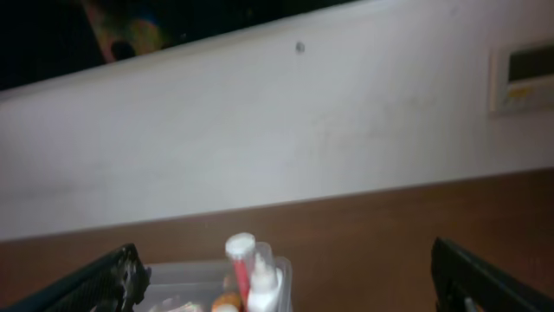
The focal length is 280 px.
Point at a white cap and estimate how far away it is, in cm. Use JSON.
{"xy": [241, 242], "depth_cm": 30.7}
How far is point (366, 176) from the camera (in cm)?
63.1
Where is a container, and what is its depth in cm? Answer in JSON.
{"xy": [185, 282], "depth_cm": 37.2}
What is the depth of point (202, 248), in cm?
56.0
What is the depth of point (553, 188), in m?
0.507
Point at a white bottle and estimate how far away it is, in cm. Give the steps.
Pixel: (266, 277)
Endpoints: (250, 282), (280, 286)
Apparent span = √((280 − 250)² + (286 − 282)²) = 30 px
True span ≈ 3.2 cm
Depth = focal length × true span ÷ apparent span = 280 × 3.2 ÷ 30 = 29.9 cm
